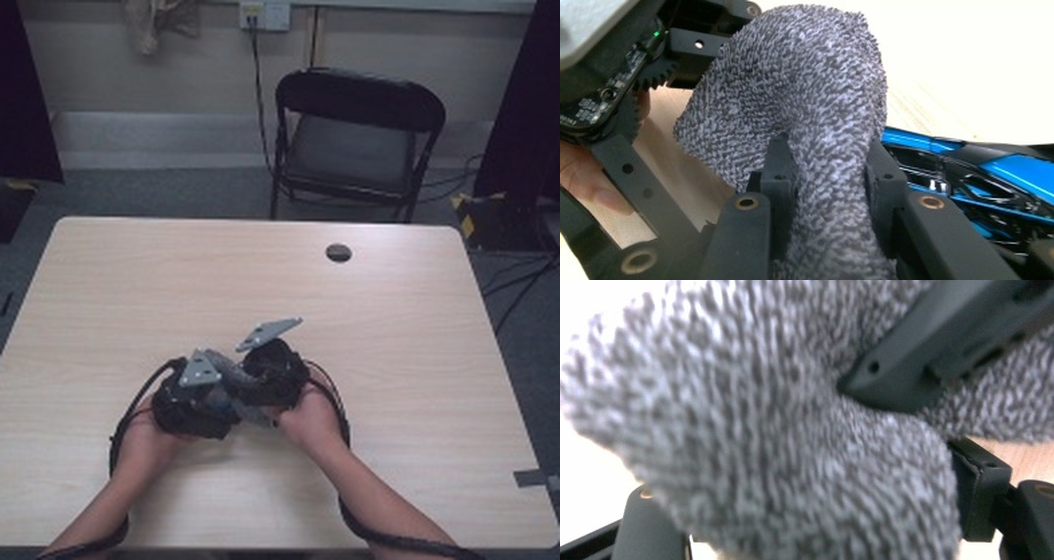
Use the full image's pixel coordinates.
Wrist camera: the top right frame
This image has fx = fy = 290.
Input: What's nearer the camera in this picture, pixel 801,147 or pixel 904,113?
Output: pixel 801,147
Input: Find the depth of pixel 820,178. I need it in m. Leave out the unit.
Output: 0.07
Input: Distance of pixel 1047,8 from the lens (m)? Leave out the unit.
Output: 0.19
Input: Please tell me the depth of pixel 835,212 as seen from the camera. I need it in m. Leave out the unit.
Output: 0.07
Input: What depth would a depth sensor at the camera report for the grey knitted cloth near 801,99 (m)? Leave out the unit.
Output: 0.08
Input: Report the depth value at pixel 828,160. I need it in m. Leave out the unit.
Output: 0.07
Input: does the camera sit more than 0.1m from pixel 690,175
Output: yep
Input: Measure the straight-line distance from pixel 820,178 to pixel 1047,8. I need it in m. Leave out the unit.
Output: 0.22
